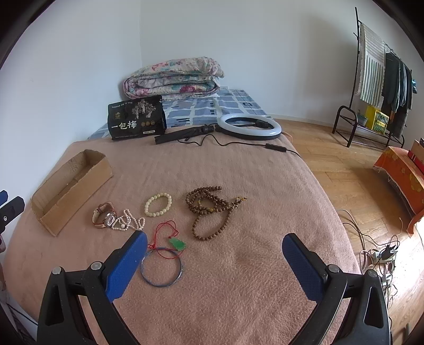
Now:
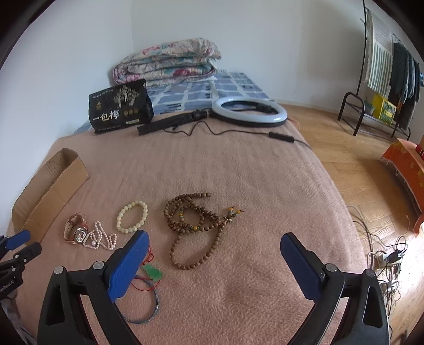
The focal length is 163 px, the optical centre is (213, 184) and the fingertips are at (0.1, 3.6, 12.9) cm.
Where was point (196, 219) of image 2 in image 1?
[211, 204]
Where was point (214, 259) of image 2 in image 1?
[226, 233]
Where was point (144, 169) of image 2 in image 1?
[165, 170]
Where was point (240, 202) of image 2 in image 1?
[243, 194]
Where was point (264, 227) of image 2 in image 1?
[262, 212]
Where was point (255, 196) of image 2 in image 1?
[255, 190]
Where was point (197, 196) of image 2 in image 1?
[211, 189]
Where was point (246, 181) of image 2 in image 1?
[247, 180]
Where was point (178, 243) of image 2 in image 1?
[198, 222]
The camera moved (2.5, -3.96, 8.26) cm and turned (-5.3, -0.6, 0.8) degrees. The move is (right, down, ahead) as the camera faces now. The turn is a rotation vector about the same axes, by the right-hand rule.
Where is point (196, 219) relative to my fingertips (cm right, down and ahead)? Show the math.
In image 1: (211, 204)
Lens distortion: small
With the camera's turn undone = (211, 204) rotated by (5.3, 0.6, -0.8) degrees = (213, 189)
Shift in y = 189 - 219 = -30 px
Pixels from centre = 189 - 184 = 5 px
Depth = (focal length · move down - pixels from centre · move ahead) / shift = (163 · (-3.96) - 5 · 8.26) / (-30) = (-645.48 - 41.3) / (-30) = -686.78 / (-30) = 22.9 cm
Right of the camera ≈ -2.4 cm
Down from the camera ≈ 5.1 cm
Offset = (right, down, depth) - fingertips = (-2.4, 5.1, 22.9) - (0.1, 3.6, 12.9) = (-2.5, 1.5, 10.0) cm
Between the fingers? no
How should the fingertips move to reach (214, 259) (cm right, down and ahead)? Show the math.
In image 1: (226, 233)
Lens distortion: too large to triangulate
Depth by eye ≈ 19.7 cm
Right of the camera ≈ 0.1 cm
Down from the camera ≈ 9.9 cm
Offset = (right, down, depth) - fingertips = (0.1, 9.9, 19.7) - (0.1, 3.6, 12.9) = (0.0, 6.3, 6.8) cm
Between the fingers? no
